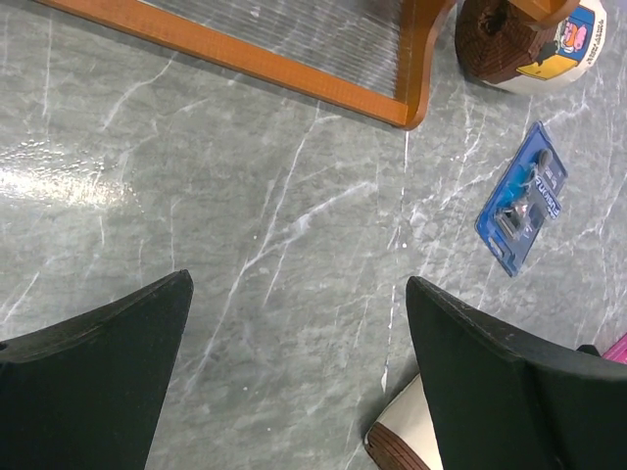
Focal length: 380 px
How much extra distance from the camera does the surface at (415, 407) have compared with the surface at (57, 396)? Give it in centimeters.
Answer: By about 26.5 centimetres.
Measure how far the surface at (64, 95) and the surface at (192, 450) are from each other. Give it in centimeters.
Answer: My estimate is 27.6 centimetres.
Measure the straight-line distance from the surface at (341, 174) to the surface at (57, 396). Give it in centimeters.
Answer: Straight line: 31.3 centimetres.
